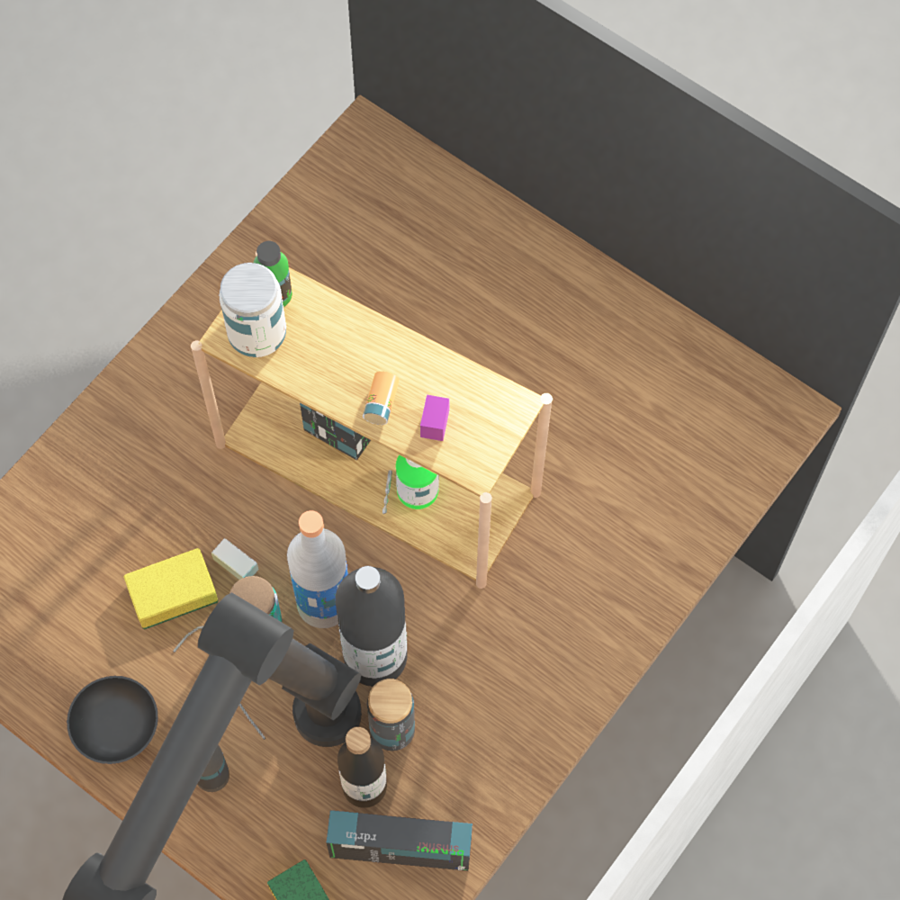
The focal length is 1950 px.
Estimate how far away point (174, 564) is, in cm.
269.9
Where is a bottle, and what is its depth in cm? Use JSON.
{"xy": [316, 571], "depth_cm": 252.1}
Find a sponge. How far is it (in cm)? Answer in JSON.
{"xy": [171, 589], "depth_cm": 268.5}
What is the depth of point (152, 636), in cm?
269.9
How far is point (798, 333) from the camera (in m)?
2.762
